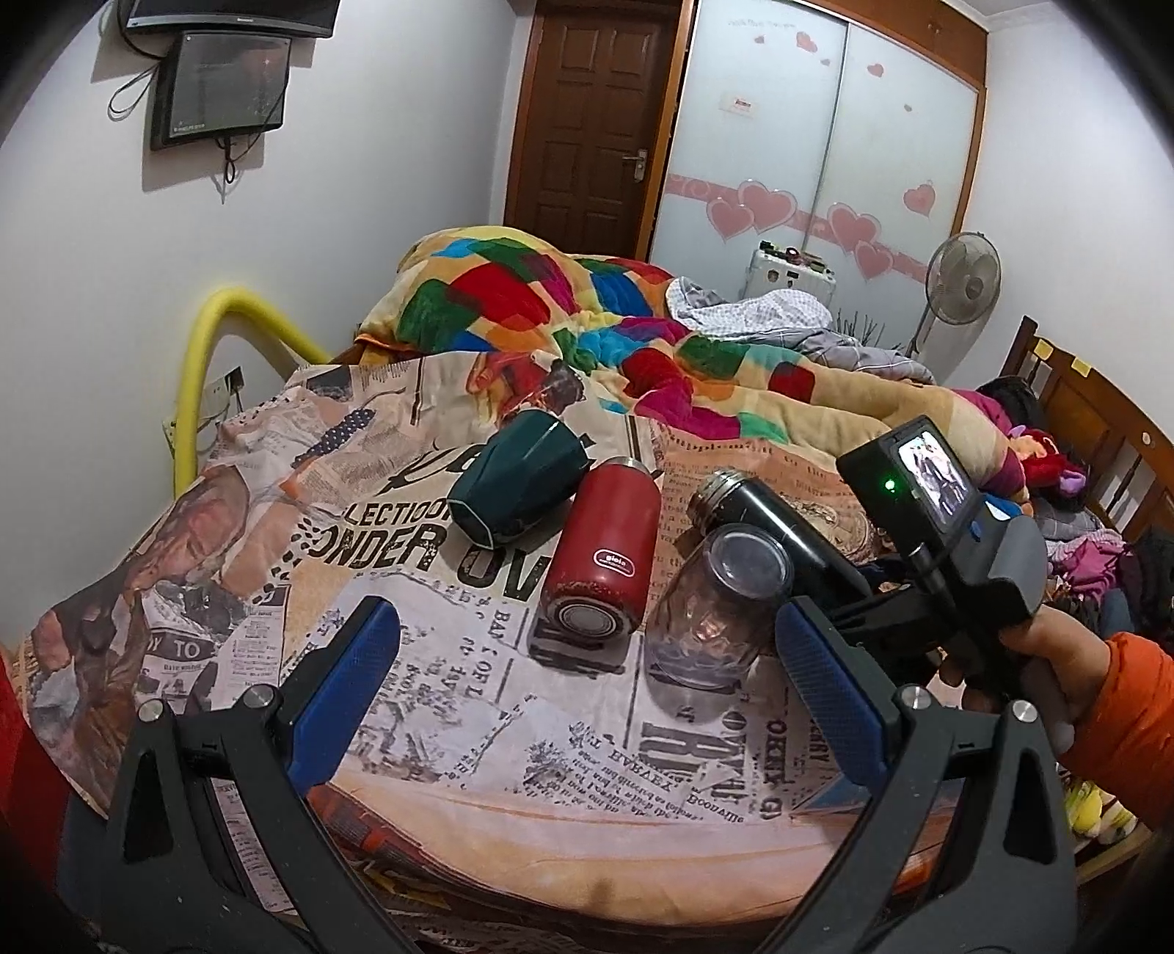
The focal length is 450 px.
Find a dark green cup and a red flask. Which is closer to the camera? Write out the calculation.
Dark green cup: pixel (517, 478), depth ≈ 28.7 cm
Red flask: pixel (602, 557), depth ≈ 24.3 cm
Comparison: 24.3 < 28.7
Closer to the camera: red flask
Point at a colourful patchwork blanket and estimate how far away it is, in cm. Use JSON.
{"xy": [587, 309], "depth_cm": 89.0}
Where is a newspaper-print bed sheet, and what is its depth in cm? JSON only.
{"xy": [456, 704], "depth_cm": 21.9}
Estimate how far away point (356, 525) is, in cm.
35.6
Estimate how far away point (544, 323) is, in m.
0.715
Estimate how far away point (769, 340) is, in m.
0.820
